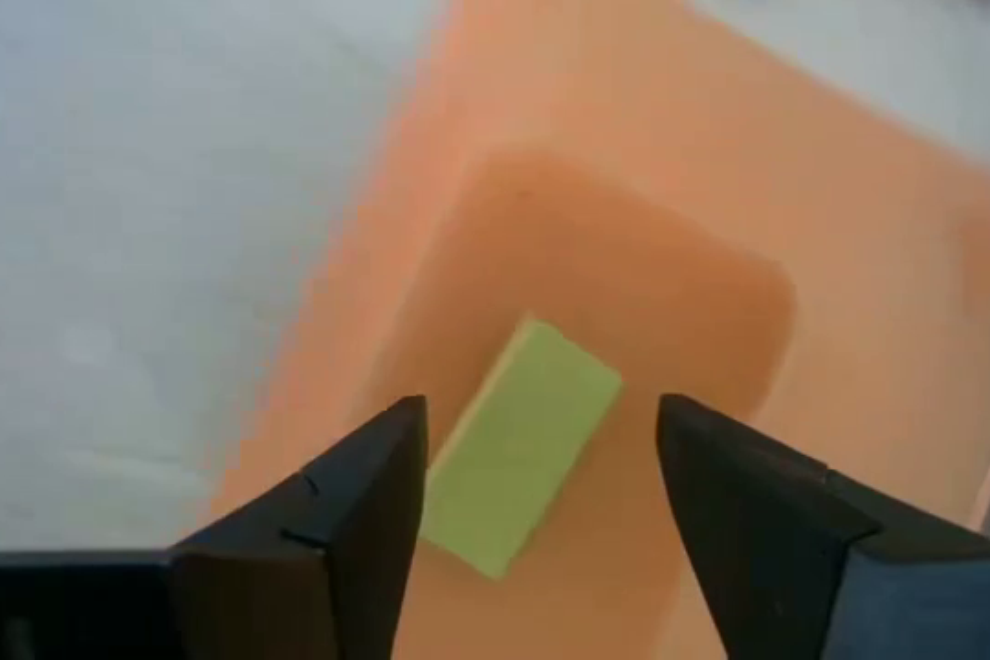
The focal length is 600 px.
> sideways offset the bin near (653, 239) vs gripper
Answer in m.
My estimate is 0.035 m right.
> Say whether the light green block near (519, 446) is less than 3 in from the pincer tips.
yes
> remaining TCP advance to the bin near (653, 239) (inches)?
Roughly 3.2 in ahead of the tips.
